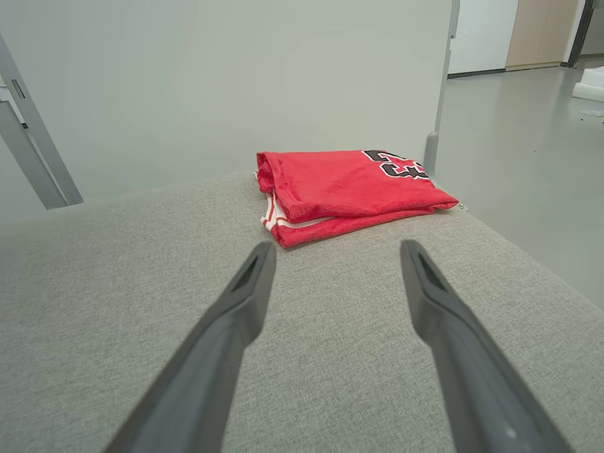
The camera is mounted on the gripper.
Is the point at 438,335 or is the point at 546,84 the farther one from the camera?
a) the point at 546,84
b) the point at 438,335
a)
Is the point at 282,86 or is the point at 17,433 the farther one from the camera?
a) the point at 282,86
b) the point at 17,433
a)
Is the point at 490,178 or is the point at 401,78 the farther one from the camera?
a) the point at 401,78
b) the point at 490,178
b)
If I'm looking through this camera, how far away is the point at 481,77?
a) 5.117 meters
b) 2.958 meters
b)
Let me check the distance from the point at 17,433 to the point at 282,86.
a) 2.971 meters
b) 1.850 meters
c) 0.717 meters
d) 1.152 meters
c)
